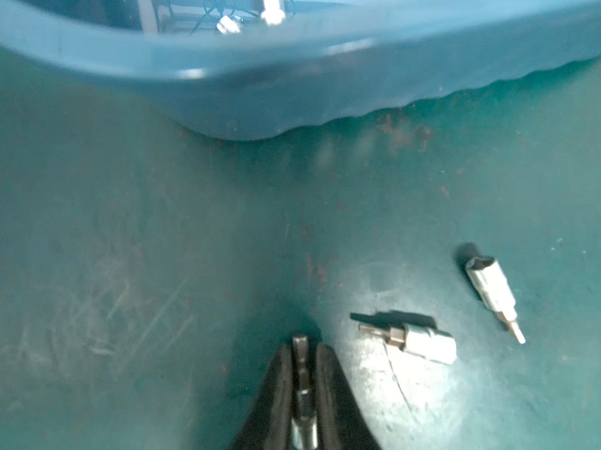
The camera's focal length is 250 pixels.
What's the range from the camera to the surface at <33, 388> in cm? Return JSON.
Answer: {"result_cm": 9}
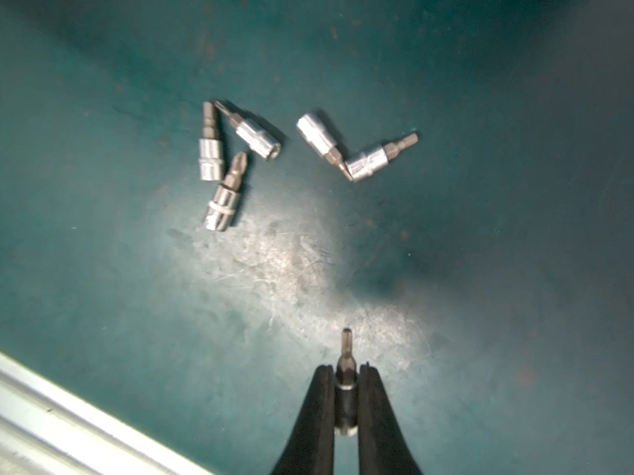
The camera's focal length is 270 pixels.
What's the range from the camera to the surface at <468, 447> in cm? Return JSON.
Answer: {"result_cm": 15}
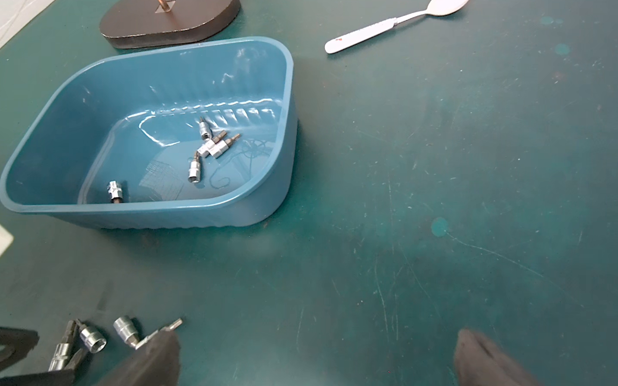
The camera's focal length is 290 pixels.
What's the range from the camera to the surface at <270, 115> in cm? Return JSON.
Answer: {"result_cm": 32}
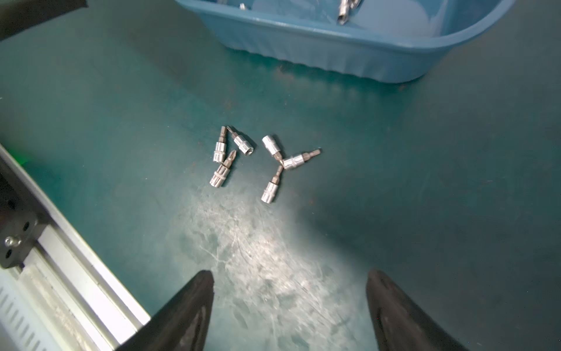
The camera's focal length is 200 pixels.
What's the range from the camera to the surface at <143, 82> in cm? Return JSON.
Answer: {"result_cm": 23}
